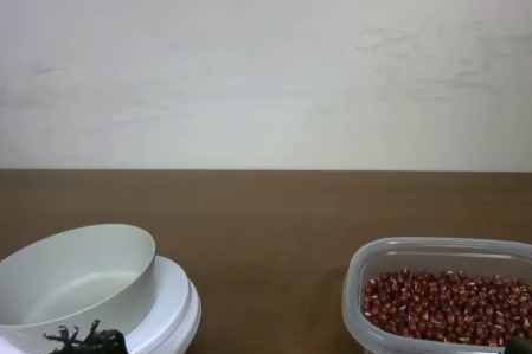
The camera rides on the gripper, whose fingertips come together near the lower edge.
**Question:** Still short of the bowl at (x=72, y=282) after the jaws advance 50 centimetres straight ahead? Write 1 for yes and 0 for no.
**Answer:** 0

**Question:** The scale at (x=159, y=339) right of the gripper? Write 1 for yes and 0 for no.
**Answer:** 0

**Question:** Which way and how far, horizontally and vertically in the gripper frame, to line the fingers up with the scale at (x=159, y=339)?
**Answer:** left by 11.8 centimetres, down by 13.2 centimetres

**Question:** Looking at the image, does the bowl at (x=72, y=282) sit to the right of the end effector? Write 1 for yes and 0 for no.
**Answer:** 0

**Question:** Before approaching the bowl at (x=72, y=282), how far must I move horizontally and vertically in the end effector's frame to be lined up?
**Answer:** left by 21.3 centimetres, down by 12.1 centimetres

